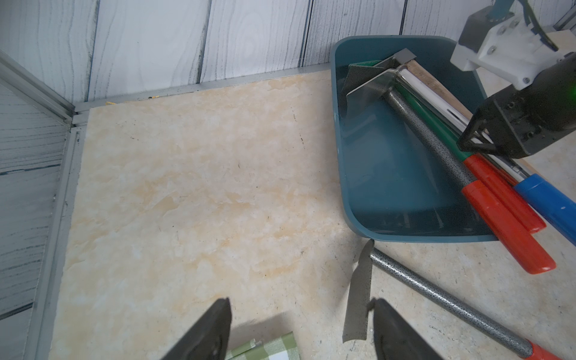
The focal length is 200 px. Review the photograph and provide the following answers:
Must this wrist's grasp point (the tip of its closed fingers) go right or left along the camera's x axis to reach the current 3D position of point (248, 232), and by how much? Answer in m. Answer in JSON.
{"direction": "left", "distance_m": 0.073}

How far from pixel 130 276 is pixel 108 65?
36.3cm

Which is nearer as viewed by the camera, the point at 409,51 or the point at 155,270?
the point at 155,270

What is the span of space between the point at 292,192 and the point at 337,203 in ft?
0.25

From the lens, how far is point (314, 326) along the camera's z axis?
0.910 feet

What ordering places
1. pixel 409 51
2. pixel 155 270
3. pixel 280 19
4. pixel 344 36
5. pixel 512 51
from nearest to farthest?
pixel 512 51, pixel 155 270, pixel 409 51, pixel 280 19, pixel 344 36

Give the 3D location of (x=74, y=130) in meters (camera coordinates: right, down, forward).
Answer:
(-0.425, -0.110, 0.388)

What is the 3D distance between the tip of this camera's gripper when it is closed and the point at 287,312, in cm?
21.7

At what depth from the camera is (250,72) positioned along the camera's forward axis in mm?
444

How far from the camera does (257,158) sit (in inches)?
14.26

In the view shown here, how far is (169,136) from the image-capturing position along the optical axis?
37.7 cm

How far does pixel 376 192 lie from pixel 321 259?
0.14 metres

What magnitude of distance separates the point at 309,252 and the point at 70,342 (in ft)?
1.12

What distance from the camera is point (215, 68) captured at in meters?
0.42

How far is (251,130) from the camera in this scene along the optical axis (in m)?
0.38

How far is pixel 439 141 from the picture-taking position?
29.0 cm

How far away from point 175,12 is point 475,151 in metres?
0.49

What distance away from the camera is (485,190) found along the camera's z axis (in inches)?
9.75

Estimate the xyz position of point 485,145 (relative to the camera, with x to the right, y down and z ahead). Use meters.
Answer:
(0.232, -0.053, 0.246)

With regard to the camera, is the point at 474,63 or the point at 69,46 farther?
the point at 69,46

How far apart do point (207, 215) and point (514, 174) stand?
0.41m

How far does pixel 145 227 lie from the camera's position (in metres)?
0.32

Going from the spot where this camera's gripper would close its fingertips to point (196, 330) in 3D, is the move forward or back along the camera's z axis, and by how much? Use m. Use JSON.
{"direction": "back", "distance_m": 0.024}

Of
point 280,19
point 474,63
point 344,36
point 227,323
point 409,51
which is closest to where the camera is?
point 227,323

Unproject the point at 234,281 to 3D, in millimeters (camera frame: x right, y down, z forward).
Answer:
(-89, 124, 295)

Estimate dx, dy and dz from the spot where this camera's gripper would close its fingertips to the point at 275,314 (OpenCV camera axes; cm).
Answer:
(-2.7, 11.1, 18.6)
